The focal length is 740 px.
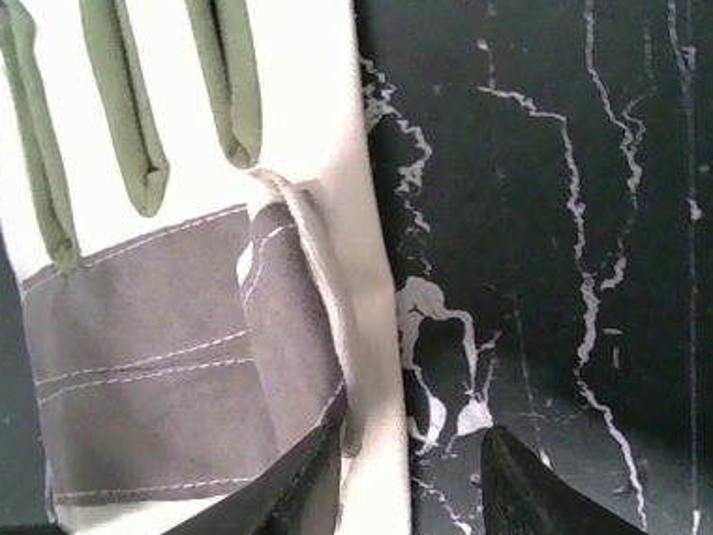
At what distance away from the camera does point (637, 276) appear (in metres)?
0.148

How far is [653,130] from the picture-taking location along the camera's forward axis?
0.479 ft

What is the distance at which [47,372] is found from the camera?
23.5cm

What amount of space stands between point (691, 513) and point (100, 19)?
0.195 m

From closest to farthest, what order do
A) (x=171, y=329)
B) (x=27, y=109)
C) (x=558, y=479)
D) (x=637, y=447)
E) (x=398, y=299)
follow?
1. (x=558, y=479)
2. (x=637, y=447)
3. (x=398, y=299)
4. (x=171, y=329)
5. (x=27, y=109)

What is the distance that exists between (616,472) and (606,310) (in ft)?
0.114

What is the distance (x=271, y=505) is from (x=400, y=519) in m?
0.084

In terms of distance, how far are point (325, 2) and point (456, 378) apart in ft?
0.303

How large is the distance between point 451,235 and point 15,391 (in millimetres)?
174

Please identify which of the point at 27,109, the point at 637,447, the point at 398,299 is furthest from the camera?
the point at 27,109

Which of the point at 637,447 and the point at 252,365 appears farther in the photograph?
the point at 252,365

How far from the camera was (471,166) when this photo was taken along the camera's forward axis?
0.168 m

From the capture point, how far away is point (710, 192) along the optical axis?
140 mm

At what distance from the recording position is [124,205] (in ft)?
0.695

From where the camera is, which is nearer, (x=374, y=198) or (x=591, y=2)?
(x=591, y=2)

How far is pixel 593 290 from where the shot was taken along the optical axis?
152mm

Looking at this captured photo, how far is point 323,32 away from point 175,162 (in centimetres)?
5.3

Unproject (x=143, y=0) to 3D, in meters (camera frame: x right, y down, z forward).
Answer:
(-0.054, -0.068, 0.201)

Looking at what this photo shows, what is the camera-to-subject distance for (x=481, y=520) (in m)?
0.167

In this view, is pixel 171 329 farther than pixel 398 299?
Yes

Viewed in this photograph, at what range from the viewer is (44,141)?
0.744 feet

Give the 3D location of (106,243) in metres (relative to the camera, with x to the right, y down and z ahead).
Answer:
(-0.070, -0.006, 0.217)

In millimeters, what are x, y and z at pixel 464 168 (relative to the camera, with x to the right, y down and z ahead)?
(25, -22, 169)
